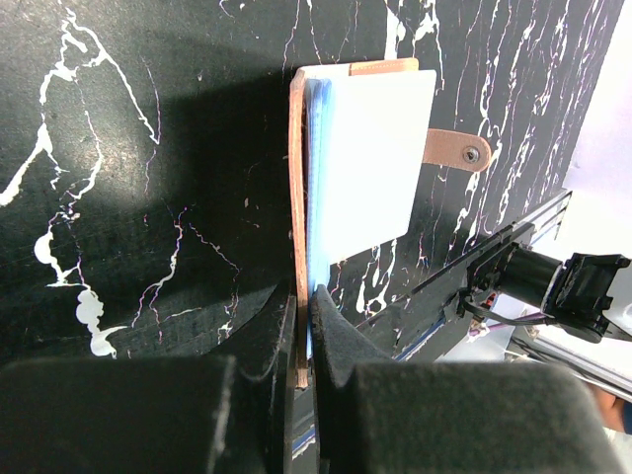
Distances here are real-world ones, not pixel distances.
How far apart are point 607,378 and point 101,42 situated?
0.850 meters

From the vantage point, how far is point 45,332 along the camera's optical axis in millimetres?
123

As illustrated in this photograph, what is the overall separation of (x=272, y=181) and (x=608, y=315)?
0.387 meters

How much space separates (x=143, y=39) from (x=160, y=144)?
3.2 centimetres

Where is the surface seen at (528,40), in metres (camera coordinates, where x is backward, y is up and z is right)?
(-0.324, 0.168, 0.186)

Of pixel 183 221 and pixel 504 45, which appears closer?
pixel 183 221

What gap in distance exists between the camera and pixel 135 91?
118 mm

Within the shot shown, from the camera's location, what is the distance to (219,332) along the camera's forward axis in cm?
17.9

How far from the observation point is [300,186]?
0.375 ft

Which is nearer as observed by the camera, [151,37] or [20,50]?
[20,50]

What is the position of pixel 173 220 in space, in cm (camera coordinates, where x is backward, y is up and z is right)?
(-14.2, 0.7, -5.0)

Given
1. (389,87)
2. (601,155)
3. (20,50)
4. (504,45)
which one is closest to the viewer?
(20,50)

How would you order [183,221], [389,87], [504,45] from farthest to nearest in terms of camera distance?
1. [504,45]
2. [389,87]
3. [183,221]

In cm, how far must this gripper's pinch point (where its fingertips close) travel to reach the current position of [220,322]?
5.1

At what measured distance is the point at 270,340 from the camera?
0.088 metres

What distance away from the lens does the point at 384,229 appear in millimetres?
228

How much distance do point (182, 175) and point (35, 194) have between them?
0.045 m

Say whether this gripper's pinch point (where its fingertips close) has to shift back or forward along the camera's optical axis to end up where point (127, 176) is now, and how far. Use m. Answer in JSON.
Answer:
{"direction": "back", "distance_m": 0.024}

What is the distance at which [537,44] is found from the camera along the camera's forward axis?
0.342 metres

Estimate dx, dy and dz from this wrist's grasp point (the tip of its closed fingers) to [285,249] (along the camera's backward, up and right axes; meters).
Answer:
(-0.043, 0.014, -0.010)

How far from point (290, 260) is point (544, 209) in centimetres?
52.9

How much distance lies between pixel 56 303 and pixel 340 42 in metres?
0.152

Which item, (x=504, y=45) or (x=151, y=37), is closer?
(x=151, y=37)

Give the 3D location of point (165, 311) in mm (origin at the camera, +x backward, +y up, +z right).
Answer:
(-153, -28, -57)

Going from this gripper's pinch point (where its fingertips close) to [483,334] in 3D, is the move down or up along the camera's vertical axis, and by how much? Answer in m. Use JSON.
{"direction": "down", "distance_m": 0.117}

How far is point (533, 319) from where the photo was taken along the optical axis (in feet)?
1.503

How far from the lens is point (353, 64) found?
0.176 metres
